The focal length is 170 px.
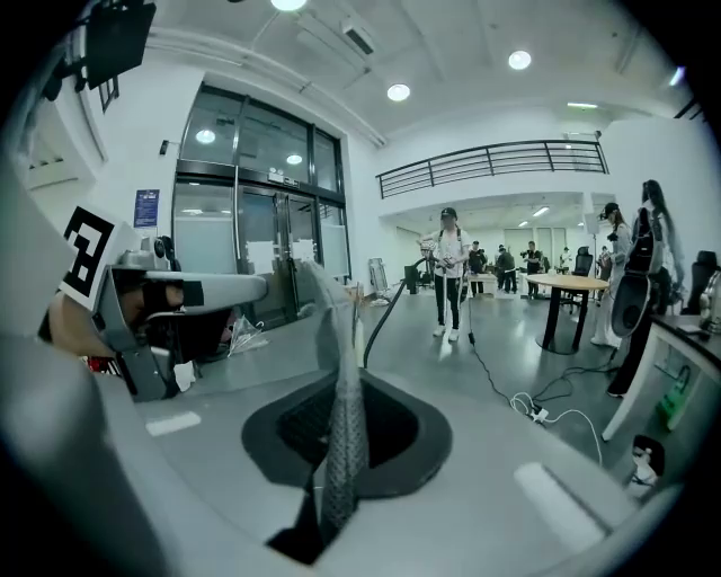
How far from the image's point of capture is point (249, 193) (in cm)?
234.7

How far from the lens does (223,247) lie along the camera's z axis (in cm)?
216.1

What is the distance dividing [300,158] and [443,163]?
3478 mm

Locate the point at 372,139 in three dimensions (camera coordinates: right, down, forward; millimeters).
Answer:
(485, -4388, 4286)

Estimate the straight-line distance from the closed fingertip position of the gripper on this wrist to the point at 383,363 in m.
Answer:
1.75

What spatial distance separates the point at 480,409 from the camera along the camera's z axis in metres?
0.86

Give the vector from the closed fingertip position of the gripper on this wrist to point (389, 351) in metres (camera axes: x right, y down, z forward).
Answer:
(0.390, 0.750, 1.785)

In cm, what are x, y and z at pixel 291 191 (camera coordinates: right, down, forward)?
(-126.4, -177.5, 294.9)

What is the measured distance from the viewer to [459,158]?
3.30 m

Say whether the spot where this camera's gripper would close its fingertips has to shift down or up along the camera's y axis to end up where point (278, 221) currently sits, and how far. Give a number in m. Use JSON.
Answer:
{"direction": "up", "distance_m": 1.150}

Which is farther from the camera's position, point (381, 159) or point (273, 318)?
point (381, 159)

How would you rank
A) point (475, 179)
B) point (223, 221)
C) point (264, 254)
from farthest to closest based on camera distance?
point (475, 179)
point (264, 254)
point (223, 221)

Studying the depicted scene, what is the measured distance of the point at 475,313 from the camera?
8.827 feet

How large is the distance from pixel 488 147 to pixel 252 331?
598.1 centimetres

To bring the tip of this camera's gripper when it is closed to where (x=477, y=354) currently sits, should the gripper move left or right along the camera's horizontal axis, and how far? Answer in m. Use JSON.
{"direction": "right", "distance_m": 1.298}

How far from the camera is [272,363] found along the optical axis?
1721 mm

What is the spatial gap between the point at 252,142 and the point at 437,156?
14.049 ft

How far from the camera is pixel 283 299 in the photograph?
9.733 ft

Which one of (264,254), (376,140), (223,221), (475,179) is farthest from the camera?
(376,140)

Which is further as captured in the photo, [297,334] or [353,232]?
[353,232]

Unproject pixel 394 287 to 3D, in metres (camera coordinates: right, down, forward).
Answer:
(1.218, 0.171, 5.317)

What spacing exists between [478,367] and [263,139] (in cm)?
478.9

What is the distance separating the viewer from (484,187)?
10.101ft

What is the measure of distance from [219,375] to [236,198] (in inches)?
96.46

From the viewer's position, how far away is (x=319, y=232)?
3.49m

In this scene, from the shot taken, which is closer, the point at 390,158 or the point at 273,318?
the point at 273,318

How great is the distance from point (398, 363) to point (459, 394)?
67.3cm
